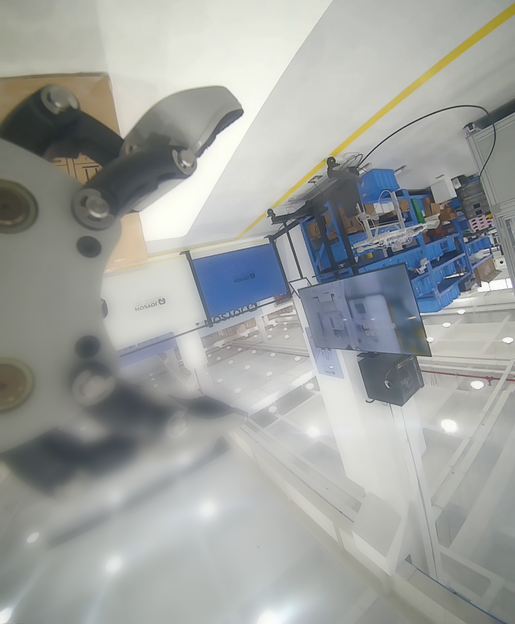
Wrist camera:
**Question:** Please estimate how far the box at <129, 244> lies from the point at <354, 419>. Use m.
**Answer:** The actual distance between the box at <129, 244> and the point at <354, 419> is close to 4.08 m.

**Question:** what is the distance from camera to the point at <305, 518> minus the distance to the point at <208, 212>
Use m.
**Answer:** The depth gap between the point at <208, 212> and the farther point at <305, 518> is 1.81 m.

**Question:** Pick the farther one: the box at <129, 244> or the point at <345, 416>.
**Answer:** Depth comparison of the box at <129, 244> and the point at <345, 416>: the farther is the point at <345, 416>.

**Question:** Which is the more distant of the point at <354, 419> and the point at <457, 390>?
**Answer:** Comparing the point at <354, 419> with the point at <457, 390>, the object at greater depth is the point at <457, 390>.

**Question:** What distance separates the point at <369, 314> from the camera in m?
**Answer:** Relative to the camera, the point at <369, 314> sits at a depth of 2.26 m.

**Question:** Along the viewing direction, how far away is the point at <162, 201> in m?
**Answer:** Along the camera's viewing axis, the point at <162, 201> is 0.62 m out.

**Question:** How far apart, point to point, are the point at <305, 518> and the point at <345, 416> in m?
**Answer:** A straight line from the point at <305, 518> to the point at <345, 416> would be 2.45 m long.

